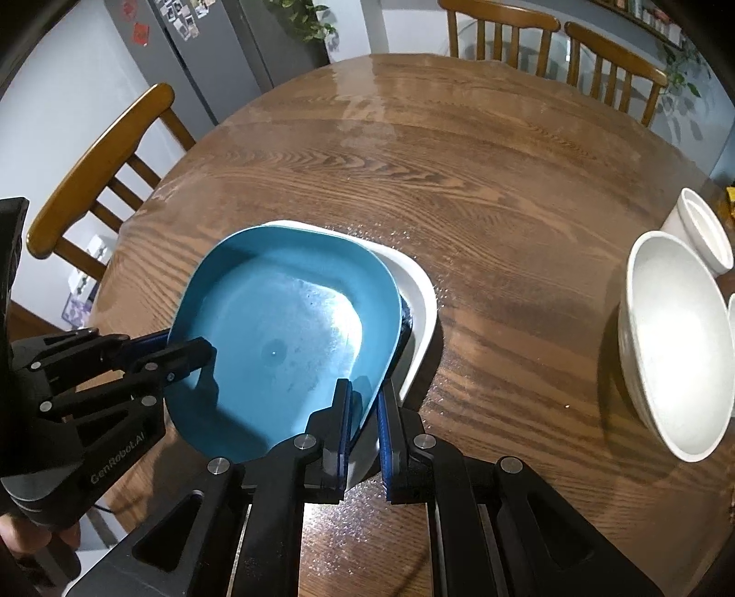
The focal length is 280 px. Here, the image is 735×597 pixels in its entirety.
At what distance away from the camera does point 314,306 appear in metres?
0.154

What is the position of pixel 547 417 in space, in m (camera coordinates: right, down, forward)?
(0.104, 0.059, 0.129)

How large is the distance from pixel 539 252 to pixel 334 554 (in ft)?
0.772

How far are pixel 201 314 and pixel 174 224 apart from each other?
0.606ft

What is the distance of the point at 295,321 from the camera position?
15.2cm

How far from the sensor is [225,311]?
0.522 feet

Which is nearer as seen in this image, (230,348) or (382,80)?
(230,348)

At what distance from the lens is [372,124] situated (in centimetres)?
26.3

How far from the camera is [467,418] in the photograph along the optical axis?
0.456 ft

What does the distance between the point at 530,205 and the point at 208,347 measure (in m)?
0.253

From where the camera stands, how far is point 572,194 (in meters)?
0.187

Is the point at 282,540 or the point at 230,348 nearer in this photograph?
the point at 282,540

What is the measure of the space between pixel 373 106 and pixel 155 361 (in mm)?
351

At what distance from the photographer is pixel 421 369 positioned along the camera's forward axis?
6.08 inches

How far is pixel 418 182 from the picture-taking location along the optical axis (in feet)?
0.700

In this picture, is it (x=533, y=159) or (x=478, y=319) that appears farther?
(x=533, y=159)

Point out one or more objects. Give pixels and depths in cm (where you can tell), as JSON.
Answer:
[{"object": "white plate", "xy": [418, 303], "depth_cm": 14.3}, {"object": "small white bowl", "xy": [708, 233]}, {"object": "blue plate", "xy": [285, 339], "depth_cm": 14.9}, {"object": "large white bowl", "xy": [675, 339]}]

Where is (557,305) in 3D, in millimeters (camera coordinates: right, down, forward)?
(125, -6, 154)
